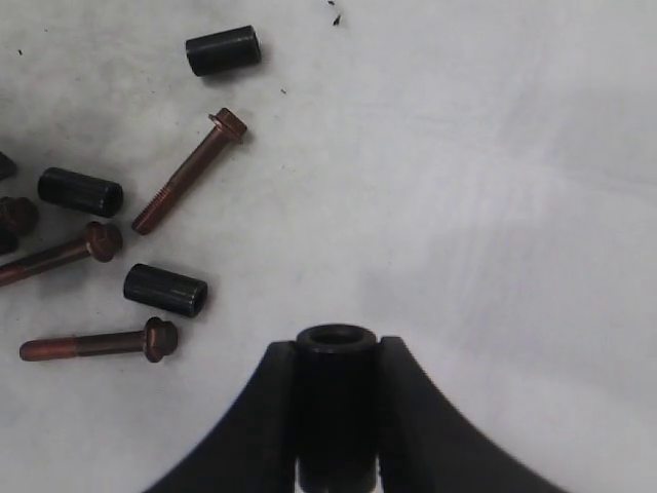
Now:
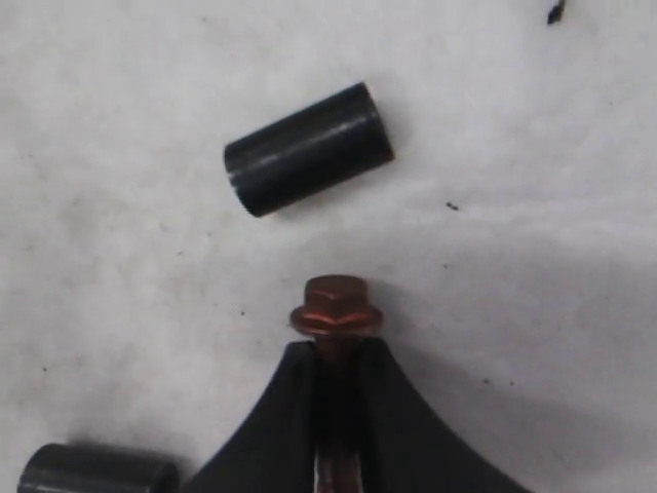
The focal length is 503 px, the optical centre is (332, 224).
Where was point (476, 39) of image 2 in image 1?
[305, 26]
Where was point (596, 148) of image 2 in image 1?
[346, 78]
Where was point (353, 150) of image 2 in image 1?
[242, 51]
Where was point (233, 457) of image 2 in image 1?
on the gripper
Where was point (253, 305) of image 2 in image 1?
[183, 123]
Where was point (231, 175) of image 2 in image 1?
[187, 51]
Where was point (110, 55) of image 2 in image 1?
[144, 0]
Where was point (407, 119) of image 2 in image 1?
[270, 51]
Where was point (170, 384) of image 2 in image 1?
[132, 155]
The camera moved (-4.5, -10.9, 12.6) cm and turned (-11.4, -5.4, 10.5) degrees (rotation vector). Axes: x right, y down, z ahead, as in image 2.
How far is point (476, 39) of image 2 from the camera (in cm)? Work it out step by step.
In image 1: (305, 26)
Lens distortion: small
With the camera's turn undone = (305, 26) rotated by (11.4, 5.4, -10.5) degrees = (303, -95)
Shift in x = 303 - 476 = -173 px
Pixels from centre = 303 - 332 = -29 px
Depth = (focal length · move right - pixels from centre · move ahead) / shift = (503 · (-4.5) - (-29) · 12.6) / (-173) = (-2263.5 - (-365.4)) / (-173) = -1898.1 / (-173) = 11.0 cm
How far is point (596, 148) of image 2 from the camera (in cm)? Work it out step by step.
In image 1: (346, 78)
Lens distortion: small
With the camera's turn undone = (346, 78) rotated by (11.4, 5.4, -10.5) degrees = (358, -44)
Shift in x = 358 - 596 = -238 px
Pixels from centre = 358 - 332 = 26 px
Depth = (focal length · move right - pixels from centre · move ahead) / shift = (503 · (-4.5) - 26 · 12.6) / (-238) = (-2263.5 - 327.6) / (-238) = -2591.1 / (-238) = 10.9 cm
